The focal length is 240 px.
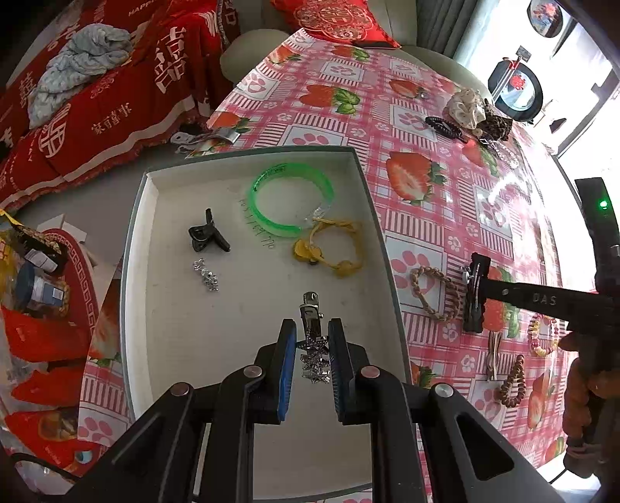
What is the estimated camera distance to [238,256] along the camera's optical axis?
192 mm

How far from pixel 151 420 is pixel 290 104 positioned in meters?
0.351

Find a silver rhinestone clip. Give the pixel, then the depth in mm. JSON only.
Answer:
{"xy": [311, 340], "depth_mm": 126}

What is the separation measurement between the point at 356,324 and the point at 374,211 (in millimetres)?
91

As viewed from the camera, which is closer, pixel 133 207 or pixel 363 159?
pixel 133 207

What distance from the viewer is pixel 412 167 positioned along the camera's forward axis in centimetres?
25.3

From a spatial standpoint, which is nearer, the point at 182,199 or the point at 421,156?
the point at 182,199

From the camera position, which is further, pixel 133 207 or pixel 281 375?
pixel 133 207

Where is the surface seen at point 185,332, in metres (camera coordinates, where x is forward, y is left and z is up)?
(0.168, 0.103, -0.055)

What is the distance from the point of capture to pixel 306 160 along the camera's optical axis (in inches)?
8.39

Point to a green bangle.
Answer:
(291, 204)

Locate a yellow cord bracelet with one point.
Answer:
(333, 247)

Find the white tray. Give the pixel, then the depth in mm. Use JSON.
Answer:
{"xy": [248, 157], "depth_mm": 199}

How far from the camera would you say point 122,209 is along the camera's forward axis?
2.510ft

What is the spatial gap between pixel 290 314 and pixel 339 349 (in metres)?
0.095

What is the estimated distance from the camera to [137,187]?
0.798m

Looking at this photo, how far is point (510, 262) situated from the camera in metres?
0.226

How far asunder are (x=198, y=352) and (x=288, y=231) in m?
0.122

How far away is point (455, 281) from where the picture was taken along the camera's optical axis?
210mm

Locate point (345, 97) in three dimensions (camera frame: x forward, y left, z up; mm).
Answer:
(290, -48, 249)

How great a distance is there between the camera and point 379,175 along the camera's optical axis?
9.55 inches
